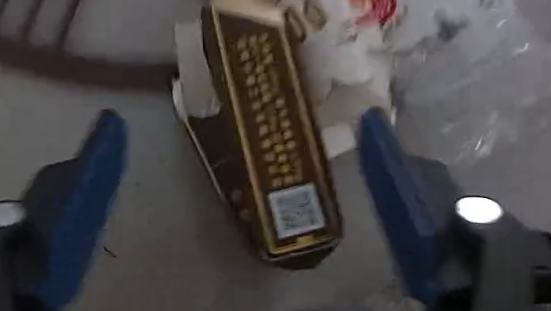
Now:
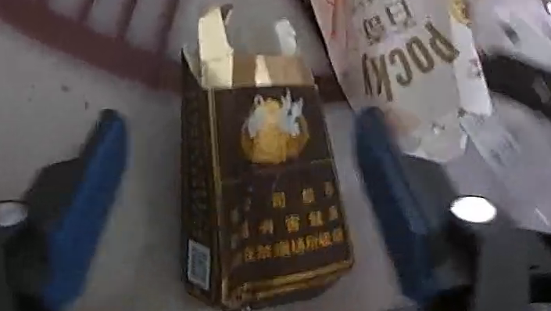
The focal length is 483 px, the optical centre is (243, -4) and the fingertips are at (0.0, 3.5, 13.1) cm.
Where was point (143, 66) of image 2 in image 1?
[43, 61]
